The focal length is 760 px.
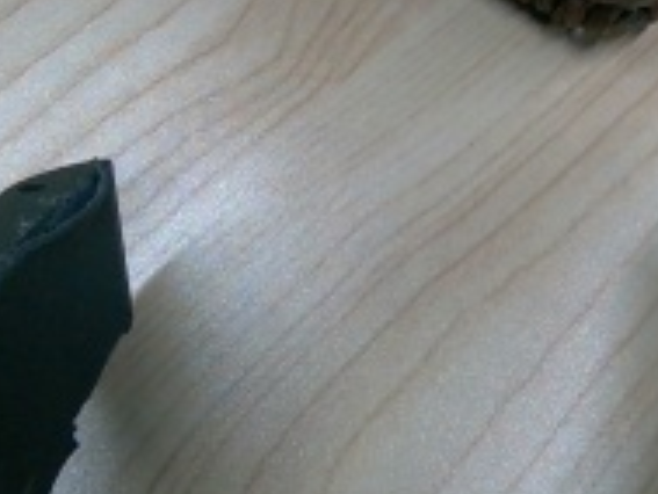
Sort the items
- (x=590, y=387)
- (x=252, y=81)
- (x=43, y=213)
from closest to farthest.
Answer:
(x=43, y=213), (x=590, y=387), (x=252, y=81)

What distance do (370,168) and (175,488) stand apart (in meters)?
0.052

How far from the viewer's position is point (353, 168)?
113mm

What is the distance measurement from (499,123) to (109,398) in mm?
69

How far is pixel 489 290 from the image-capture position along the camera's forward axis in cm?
10.5

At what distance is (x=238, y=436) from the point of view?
99 mm

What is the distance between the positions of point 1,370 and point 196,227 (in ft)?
0.151

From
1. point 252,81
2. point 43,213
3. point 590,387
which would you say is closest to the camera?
point 43,213

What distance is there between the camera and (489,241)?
0.108m

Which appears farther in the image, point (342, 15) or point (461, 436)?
point (342, 15)

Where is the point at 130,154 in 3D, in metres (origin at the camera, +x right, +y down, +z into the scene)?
(-0.030, -0.014, 0.116)

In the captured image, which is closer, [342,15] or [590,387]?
[590,387]

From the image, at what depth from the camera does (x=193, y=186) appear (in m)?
0.114

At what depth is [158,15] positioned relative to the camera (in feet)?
0.414

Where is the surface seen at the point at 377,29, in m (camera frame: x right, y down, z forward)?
(0.008, -0.036, 0.123)

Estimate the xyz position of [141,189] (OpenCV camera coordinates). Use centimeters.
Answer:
(-2.8, -0.9, 11.4)

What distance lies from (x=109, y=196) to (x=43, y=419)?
27 millimetres

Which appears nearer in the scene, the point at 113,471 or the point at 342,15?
the point at 113,471

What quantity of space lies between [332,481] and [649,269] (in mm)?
53

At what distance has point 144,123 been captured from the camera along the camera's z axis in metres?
0.118

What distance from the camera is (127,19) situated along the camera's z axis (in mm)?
126

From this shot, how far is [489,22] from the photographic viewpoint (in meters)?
0.123

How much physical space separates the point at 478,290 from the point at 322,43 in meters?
0.048
